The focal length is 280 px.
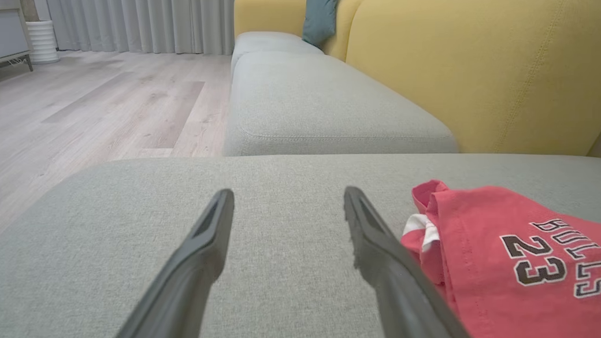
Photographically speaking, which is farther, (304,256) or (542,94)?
(542,94)

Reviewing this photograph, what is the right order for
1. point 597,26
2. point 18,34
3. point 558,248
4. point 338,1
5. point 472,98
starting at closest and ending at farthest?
point 558,248 < point 597,26 < point 472,98 < point 338,1 < point 18,34

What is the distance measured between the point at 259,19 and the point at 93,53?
6.571 ft

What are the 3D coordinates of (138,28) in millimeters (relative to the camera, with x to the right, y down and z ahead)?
(-1874, -1630, 3143)

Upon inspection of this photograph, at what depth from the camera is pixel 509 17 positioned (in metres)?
0.62

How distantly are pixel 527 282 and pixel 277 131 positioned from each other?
1.628 ft

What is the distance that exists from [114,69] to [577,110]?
3003mm

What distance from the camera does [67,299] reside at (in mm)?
205

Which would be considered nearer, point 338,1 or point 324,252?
point 324,252

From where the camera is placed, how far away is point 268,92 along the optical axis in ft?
2.56

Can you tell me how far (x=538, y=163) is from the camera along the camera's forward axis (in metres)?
0.48

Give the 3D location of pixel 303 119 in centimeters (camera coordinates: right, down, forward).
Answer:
(0.7, -11.2, 64.5)

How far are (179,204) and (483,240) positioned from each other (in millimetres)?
289

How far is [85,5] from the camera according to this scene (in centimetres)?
293.7

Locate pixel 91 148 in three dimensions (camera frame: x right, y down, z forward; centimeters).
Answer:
(-90.0, -9.0, 115.7)

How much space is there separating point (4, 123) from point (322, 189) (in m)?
1.81

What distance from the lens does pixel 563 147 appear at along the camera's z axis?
26.44 inches

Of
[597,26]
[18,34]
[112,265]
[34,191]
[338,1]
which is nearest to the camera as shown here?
[112,265]

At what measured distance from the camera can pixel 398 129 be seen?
667 mm

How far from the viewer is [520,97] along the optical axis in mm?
613

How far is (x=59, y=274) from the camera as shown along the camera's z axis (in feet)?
0.73

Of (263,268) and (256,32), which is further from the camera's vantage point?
(256,32)

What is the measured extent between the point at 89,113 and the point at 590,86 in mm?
2014
